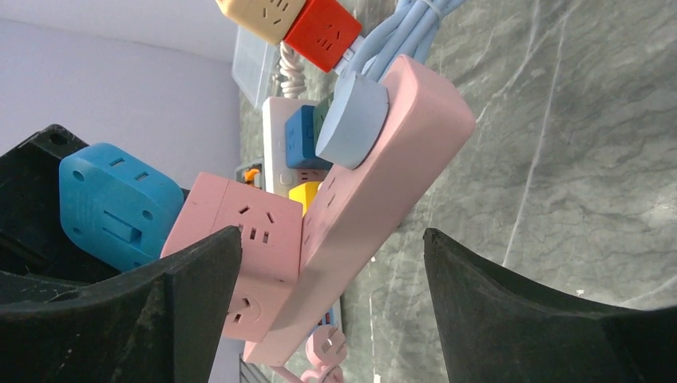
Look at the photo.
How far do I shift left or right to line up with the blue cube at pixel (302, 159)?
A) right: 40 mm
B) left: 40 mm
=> B
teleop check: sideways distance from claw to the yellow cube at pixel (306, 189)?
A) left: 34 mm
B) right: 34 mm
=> A
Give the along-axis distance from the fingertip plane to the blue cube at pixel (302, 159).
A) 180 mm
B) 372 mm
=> A
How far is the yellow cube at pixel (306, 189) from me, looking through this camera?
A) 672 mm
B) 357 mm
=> B
